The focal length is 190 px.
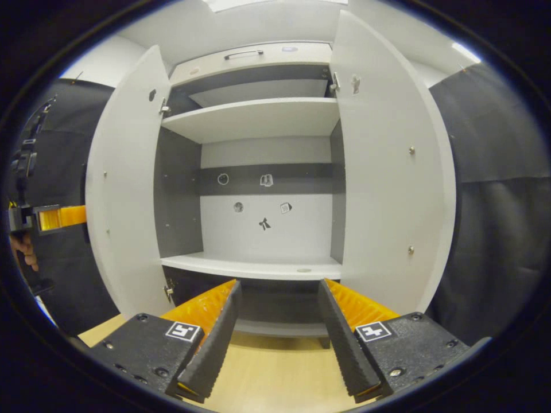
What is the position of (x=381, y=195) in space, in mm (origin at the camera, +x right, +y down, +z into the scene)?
(121, -15, 186)

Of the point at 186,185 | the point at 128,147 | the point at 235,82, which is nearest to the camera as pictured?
the point at 128,147

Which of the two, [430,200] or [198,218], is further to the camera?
[198,218]

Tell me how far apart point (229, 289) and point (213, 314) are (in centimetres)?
4.3

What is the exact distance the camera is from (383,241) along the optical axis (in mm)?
176

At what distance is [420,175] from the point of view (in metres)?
0.11

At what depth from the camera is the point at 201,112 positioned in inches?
14.60

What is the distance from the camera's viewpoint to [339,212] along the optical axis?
477 mm

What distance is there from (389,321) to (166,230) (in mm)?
551

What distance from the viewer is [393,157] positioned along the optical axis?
149 mm

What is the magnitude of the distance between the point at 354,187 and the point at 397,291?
206 mm

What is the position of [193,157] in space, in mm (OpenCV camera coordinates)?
(-299, -203, 601)

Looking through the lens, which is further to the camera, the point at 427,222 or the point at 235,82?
the point at 235,82

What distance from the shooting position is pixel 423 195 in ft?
0.34

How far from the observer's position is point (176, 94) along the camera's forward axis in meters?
0.42

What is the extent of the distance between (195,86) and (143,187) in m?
0.38

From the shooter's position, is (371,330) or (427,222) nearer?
(371,330)

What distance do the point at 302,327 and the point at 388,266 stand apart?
39.2cm

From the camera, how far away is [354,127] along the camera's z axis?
0.828 feet

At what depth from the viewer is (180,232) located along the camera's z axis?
1.744 ft

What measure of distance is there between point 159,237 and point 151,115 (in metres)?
0.39

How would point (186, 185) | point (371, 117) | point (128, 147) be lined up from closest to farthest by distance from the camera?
point (371, 117), point (128, 147), point (186, 185)

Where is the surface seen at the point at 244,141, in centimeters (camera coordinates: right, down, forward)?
(-11.2, -26.8, 62.4)
